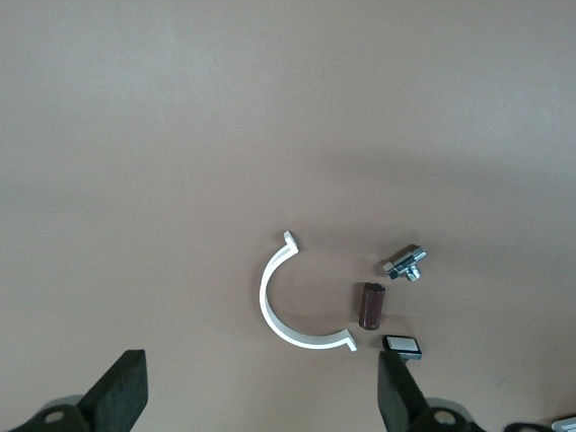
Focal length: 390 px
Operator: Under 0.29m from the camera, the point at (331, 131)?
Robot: nope
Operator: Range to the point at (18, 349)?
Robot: The camera is 58.8cm from the point at (18, 349).
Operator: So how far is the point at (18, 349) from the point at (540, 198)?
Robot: roughly 78.6cm
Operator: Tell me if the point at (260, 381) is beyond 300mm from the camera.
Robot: yep
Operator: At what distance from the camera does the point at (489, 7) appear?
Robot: Maybe 46.9cm.
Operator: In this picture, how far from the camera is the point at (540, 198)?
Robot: That's 52.7cm.
